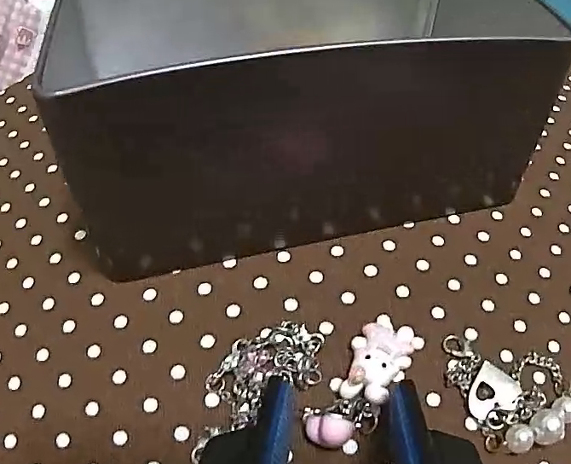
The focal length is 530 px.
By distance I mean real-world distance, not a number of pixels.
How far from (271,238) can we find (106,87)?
0.070m

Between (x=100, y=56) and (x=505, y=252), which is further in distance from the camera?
(x=100, y=56)

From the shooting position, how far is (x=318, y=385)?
132 millimetres

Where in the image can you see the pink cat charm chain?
[370,385]

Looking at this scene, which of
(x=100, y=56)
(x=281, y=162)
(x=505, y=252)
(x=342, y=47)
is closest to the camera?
(x=342, y=47)

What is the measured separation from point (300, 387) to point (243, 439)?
39mm

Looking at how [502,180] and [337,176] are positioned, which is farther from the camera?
[502,180]

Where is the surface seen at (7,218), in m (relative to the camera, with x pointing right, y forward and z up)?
(-0.100, 0.170, 0.006)

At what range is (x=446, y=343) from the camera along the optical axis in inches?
5.44

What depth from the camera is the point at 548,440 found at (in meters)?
0.115

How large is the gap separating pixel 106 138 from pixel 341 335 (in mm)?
80

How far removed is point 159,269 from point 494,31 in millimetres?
137

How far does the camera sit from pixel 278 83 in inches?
4.49

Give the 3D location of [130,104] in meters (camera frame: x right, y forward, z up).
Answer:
(-0.034, 0.108, 0.028)

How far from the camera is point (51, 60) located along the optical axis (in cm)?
11.6

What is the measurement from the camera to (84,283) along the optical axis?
153 millimetres

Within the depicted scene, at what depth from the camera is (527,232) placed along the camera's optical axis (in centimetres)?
16.5

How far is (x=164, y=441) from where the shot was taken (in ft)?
0.401
